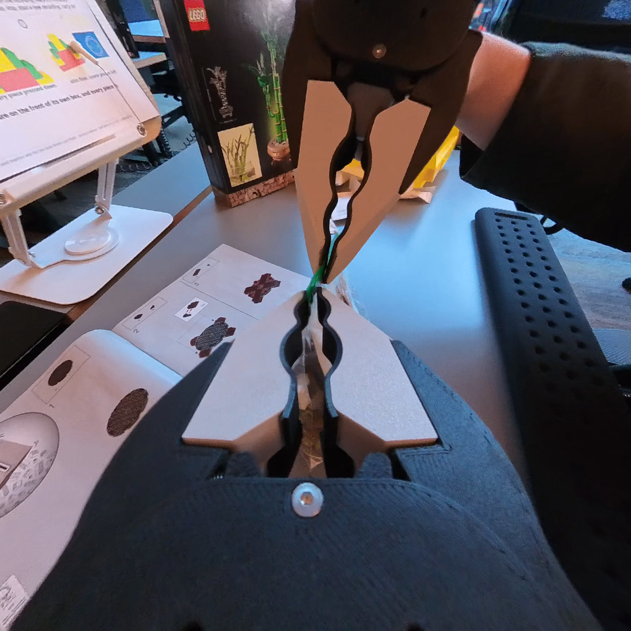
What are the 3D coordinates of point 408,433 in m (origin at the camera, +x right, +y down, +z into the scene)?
(0.023, 0.029, 0.066)

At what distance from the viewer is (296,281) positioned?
372mm

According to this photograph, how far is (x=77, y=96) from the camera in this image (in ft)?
0.99

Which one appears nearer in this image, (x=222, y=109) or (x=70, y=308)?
(x=70, y=308)

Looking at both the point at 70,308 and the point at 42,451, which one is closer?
the point at 42,451

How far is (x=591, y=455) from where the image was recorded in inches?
8.44

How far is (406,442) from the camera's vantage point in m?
0.06

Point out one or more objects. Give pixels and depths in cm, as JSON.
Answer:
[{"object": "black product box", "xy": [235, 102], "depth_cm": 40.2}, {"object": "white document stand", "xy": [85, 245], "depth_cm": 40.3}]

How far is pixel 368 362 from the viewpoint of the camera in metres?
0.09

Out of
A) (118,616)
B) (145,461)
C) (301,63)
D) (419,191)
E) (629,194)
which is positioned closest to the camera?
(118,616)

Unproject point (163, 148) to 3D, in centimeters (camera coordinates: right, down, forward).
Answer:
(-121.5, -133.6, 211.6)

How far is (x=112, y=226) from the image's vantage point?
0.45 meters

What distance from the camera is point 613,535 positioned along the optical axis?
183 mm

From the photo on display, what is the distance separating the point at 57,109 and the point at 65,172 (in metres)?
0.07

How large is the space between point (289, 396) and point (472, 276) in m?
0.39

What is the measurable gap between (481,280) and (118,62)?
22.21 inches

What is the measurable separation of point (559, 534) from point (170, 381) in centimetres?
33.9

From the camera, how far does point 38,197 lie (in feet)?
0.90
